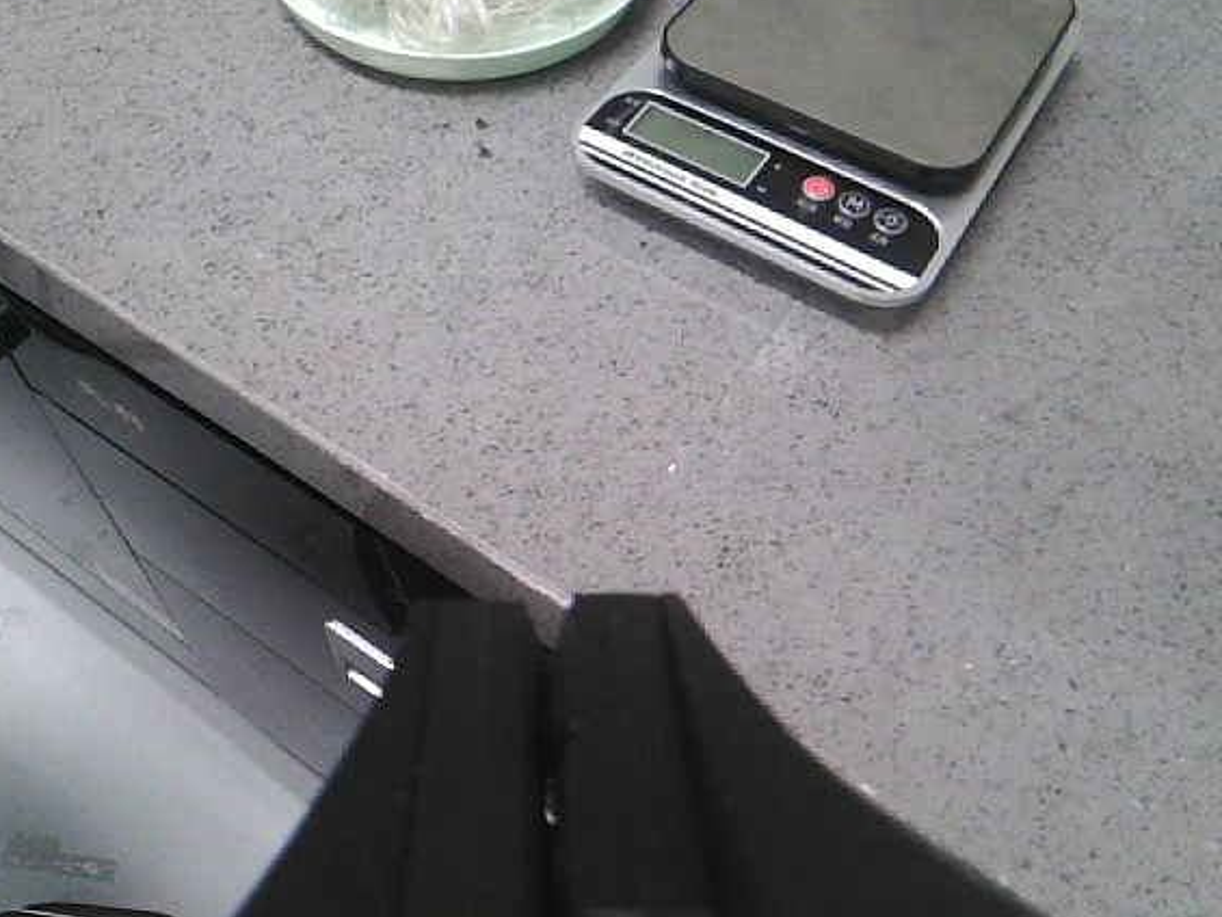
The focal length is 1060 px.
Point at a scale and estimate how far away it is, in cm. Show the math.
Position in the image: (829, 111)
Edges: (682, 9), (1000, 168)
Apparent size = √((1000 - 682)² + (168 - 9)²) = 356 px
Physical size ≈ 14.0 cm
Distance from the camera = focal length · physical size / apparent size = 1060 · 14.0 / 356 = 41.7 cm
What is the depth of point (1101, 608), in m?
0.332
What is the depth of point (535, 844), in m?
0.078
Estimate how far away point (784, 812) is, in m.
0.077
